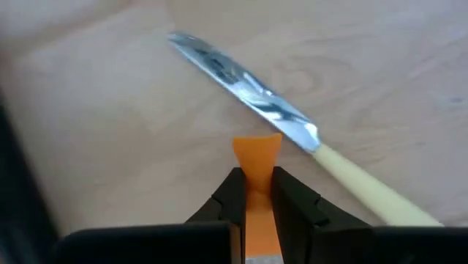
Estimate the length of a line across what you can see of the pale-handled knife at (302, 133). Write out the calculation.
Physical size ≈ 1.5 cm
Edge pixels: (295, 142), (312, 121)
Size in pixels = √((312 - 295)² + (142 - 121)²) = 27 px
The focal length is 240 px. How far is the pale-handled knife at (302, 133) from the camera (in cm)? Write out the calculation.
Depth = focal length · physical size / size in pixels = 240 · 1.5 / 27 = 13.3 cm
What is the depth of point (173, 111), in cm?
14.6
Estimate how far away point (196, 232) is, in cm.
3.5
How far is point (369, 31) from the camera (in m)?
0.134
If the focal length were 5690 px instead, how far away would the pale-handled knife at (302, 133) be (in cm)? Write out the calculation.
Depth = focal length · physical size / size in pixels = 5690 · 1.5 / 27 = 316.1 cm
